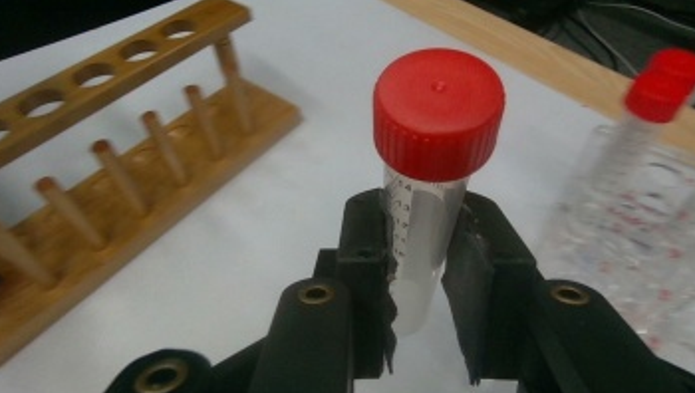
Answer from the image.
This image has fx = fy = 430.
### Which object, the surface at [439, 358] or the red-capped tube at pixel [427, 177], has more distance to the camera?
the surface at [439, 358]

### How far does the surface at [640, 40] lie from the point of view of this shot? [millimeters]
approx. 1495 millimeters

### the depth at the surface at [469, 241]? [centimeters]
approx. 8.2 centimeters

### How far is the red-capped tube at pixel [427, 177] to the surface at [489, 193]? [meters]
approx. 0.241 meters

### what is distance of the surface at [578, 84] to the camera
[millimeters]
approx. 397 millimeters

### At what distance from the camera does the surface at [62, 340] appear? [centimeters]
approx. 24.2 centimeters

